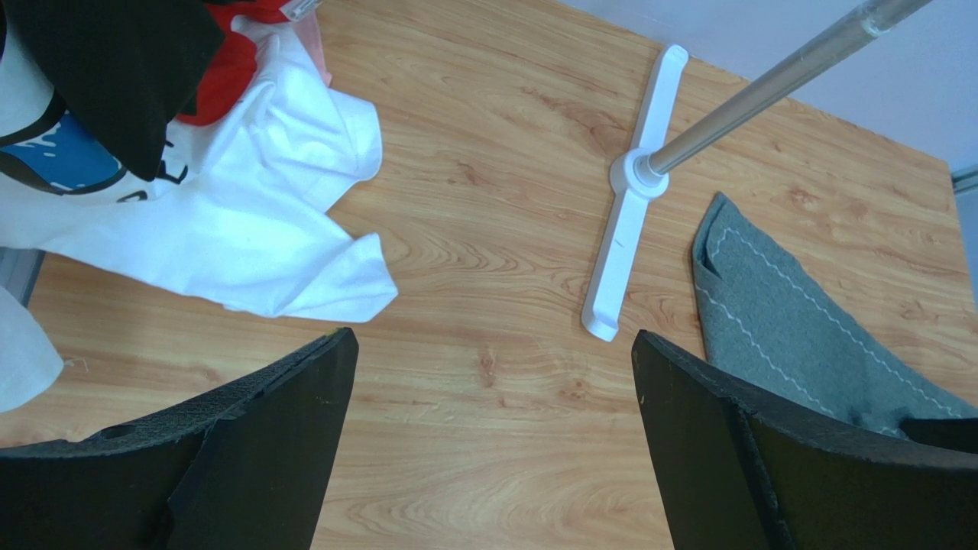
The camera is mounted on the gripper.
How far ahead along the tool axis is the metal pole located at <782, 82> from the TCP? 258 millimetres
If the gripper were to line up with the metal pole located at <782, 82>, would it shift left or right? right
Say the depth of the white garment located at <32, 363>. 215 millimetres
Give the horizontal offset in the image from the fingertips to the white garment located at <32, 363>. 202 millimetres to the left
